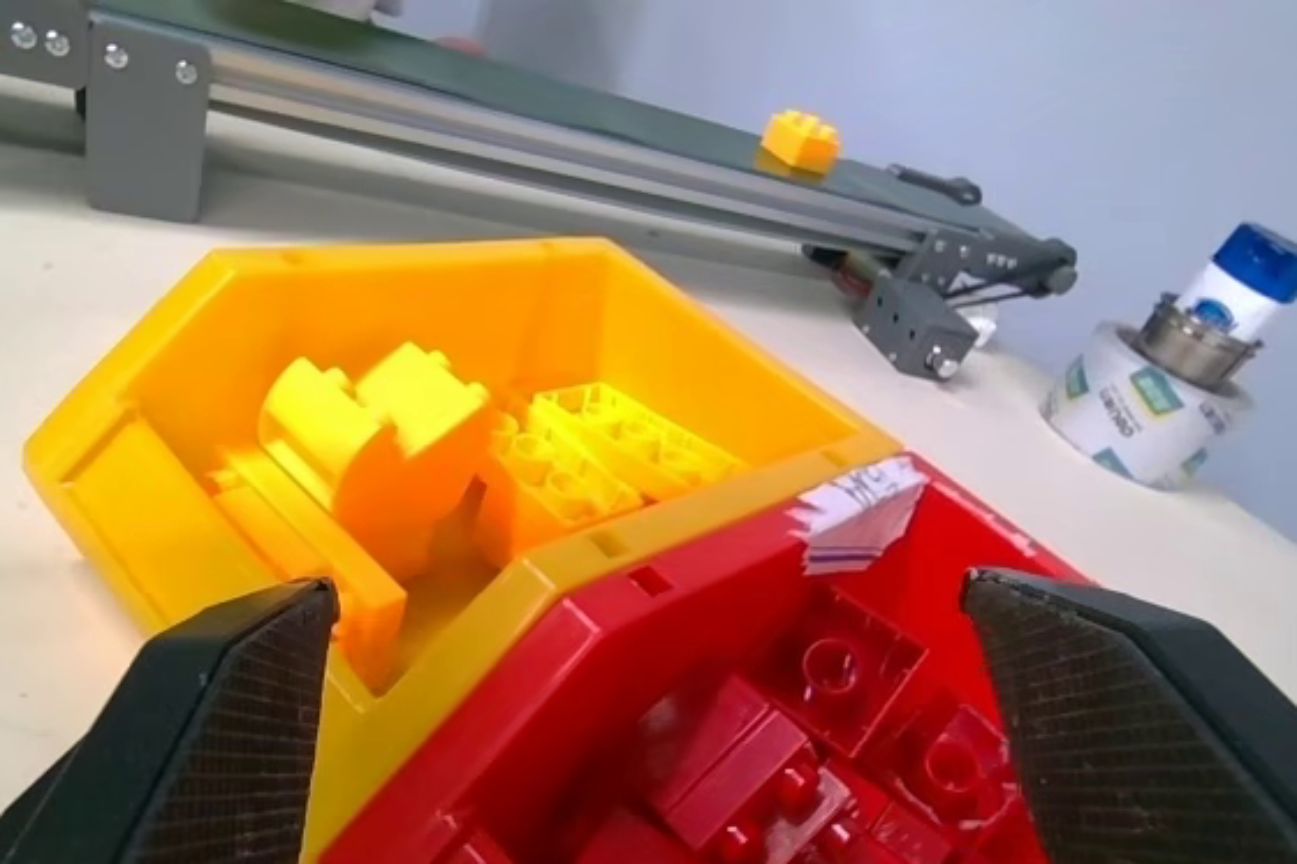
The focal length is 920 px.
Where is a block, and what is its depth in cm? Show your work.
Position in the image: (809, 144)
Opposite edges: (766, 129), (839, 153)
Span in the image = √((839 - 766)² + (153 - 129)²) = 77 px
Real span ≈ 4.5 cm
Distance = focal length × real span / span in the image = 920 × 4.5 / 77 = 53.8 cm
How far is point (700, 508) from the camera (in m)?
0.188
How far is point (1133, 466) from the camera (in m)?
0.515
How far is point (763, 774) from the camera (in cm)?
17.9
